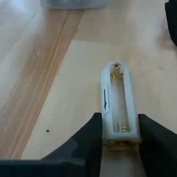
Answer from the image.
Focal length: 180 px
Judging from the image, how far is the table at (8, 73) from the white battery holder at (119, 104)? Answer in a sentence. That's roughly 0.087 meters.
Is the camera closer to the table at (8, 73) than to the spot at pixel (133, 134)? no
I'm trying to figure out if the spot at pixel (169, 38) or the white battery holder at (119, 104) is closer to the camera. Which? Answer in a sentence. The white battery holder at (119, 104) is closer to the camera.
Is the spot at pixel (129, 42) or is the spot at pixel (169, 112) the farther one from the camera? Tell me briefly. Probably the spot at pixel (129, 42).
